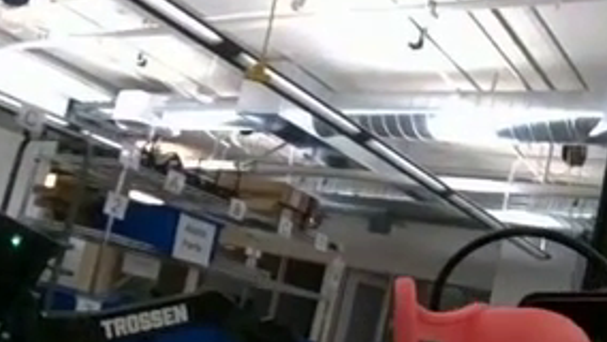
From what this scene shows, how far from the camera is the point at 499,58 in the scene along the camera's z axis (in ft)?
12.239

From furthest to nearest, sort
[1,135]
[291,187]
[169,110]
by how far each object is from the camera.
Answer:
1. [169,110]
2. [291,187]
3. [1,135]

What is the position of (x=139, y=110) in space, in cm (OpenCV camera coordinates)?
(-114.7, -41.7, 497.9)

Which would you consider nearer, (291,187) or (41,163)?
(41,163)

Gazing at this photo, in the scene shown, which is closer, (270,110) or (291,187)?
(291,187)

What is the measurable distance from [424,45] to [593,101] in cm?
92.8

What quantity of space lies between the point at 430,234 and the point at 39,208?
2916 millimetres

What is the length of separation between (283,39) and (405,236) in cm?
181.1

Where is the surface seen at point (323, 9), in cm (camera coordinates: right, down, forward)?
(11.0, -83.1, 372.8)

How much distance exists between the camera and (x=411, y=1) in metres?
3.453

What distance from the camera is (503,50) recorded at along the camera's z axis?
3.640 meters

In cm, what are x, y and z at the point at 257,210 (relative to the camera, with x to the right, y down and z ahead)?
(-23.3, 20.9, 356.1)

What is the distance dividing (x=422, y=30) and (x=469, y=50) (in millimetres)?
278

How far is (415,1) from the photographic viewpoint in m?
3.445

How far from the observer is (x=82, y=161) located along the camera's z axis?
10.068 ft

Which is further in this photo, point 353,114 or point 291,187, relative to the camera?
point 353,114

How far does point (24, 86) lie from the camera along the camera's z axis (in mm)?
4902

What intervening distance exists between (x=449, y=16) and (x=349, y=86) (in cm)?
102.5

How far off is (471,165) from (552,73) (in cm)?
109.6

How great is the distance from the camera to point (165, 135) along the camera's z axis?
4952mm

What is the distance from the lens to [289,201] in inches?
143.59

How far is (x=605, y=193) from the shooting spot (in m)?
0.674

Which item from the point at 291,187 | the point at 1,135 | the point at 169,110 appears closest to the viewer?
the point at 1,135
